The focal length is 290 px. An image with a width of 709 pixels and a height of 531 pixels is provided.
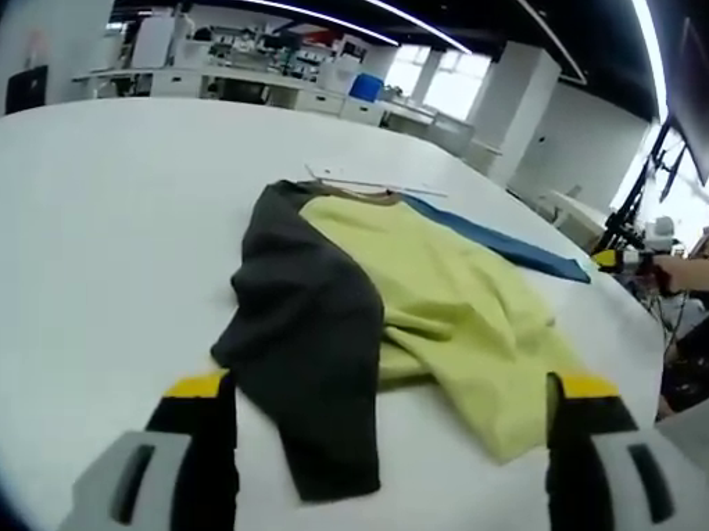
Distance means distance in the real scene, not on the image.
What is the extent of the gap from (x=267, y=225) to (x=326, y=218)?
0.323 ft

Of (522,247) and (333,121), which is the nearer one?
(522,247)

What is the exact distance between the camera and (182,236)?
0.245 metres

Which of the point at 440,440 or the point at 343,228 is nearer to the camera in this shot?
the point at 440,440

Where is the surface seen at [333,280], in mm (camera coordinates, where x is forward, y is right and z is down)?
(215, -15, 11)

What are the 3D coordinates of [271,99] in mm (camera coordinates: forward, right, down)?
(2563, -892, -1666)

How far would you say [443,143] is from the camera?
252.2 cm

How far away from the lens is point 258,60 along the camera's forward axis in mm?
2794

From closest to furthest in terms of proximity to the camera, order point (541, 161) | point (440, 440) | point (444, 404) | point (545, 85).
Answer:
point (440, 440) → point (444, 404) → point (545, 85) → point (541, 161)

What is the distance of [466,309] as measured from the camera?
23.8 centimetres

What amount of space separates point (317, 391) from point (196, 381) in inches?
3.12

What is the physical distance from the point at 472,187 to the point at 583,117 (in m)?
5.095

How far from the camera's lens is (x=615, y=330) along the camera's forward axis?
1.141ft

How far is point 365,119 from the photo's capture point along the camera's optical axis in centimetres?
232.9

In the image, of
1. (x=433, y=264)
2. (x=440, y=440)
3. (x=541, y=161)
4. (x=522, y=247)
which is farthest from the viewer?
(x=541, y=161)

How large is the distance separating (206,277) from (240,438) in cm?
13.2

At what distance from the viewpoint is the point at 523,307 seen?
287 mm

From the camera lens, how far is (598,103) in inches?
123.81

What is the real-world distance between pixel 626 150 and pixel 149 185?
561.5 cm

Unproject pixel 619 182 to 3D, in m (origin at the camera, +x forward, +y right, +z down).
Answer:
(3.128, 4.213, -1.316)

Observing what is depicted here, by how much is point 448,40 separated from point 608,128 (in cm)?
353.8

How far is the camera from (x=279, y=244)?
23.2cm

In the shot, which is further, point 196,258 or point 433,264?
point 433,264
